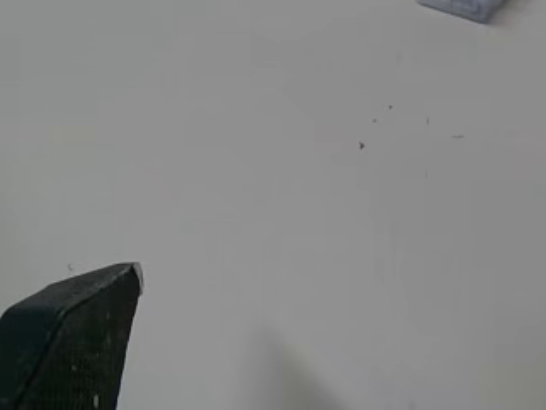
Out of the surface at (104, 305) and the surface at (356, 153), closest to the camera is the surface at (104, 305).
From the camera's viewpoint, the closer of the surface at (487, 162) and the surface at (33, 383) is the surface at (33, 383).
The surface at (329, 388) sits 14 cm from the camera.
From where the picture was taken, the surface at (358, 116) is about 17 cm away.
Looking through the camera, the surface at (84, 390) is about 8 cm away.
